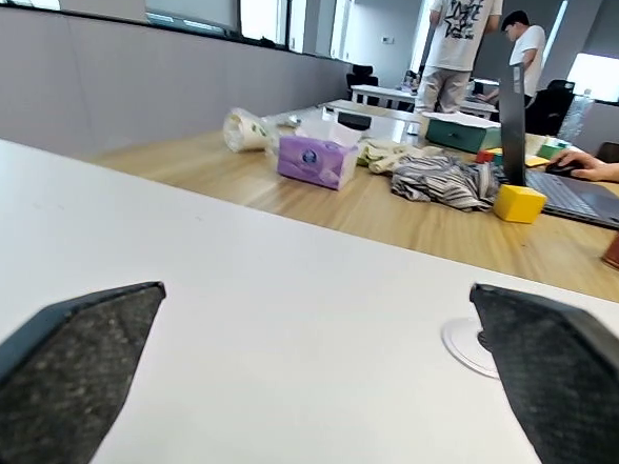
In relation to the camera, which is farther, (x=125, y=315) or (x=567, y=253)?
(x=567, y=253)

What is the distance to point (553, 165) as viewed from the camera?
32.33 inches

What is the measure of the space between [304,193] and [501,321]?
0.442 metres

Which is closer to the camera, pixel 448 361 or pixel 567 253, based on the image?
pixel 448 361

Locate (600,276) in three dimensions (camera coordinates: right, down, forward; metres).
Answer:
(0.348, 0.053, 0.376)

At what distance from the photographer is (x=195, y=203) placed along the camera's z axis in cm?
40.4

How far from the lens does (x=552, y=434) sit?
0.209 feet

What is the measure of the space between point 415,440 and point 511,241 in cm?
36.0

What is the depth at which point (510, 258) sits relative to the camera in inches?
15.49

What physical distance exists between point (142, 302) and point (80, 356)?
23 mm

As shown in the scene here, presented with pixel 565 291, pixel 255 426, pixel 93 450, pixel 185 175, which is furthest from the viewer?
pixel 185 175

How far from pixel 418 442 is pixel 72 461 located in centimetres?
17.1

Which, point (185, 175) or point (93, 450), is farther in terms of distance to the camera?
point (185, 175)

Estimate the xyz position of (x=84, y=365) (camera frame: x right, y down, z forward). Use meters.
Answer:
(-0.047, 0.028, 0.064)

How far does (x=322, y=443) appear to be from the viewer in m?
0.164

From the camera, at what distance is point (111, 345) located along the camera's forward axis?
0.237 ft

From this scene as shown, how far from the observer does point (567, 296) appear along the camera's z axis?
309 mm

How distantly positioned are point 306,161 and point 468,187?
0.280m

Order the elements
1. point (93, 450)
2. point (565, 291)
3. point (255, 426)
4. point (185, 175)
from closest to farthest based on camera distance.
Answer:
point (93, 450) < point (255, 426) < point (565, 291) < point (185, 175)

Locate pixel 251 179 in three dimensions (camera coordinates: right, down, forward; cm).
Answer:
(-9.7, -8.6, 53.8)

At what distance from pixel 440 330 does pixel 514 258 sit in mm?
211

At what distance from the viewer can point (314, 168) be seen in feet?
1.798

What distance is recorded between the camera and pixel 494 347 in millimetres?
85
